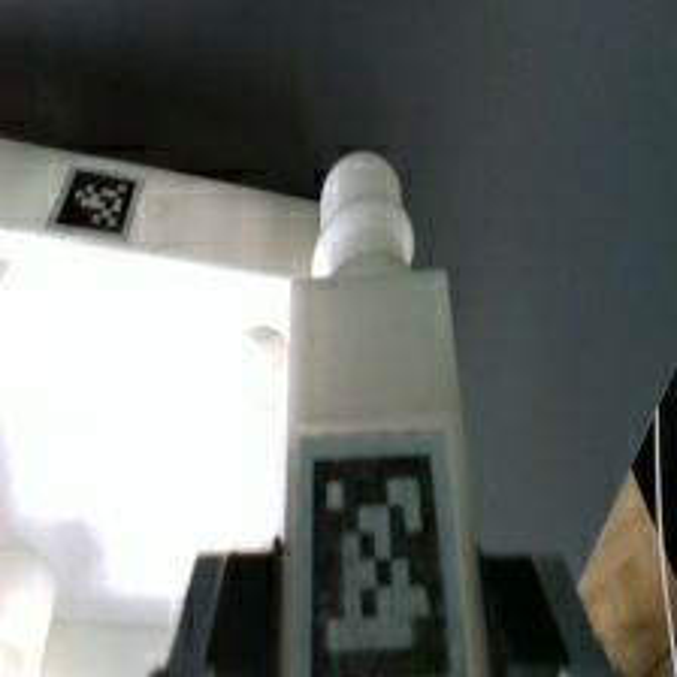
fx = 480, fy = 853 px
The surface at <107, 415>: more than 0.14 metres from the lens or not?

yes

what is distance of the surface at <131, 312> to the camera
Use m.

That's 0.189 metres.

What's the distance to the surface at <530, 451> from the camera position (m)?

About 0.247 metres.

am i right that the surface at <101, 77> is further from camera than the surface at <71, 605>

no

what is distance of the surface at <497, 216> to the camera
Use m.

About 0.195 metres.

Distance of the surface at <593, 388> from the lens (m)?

It's 0.234 metres away.

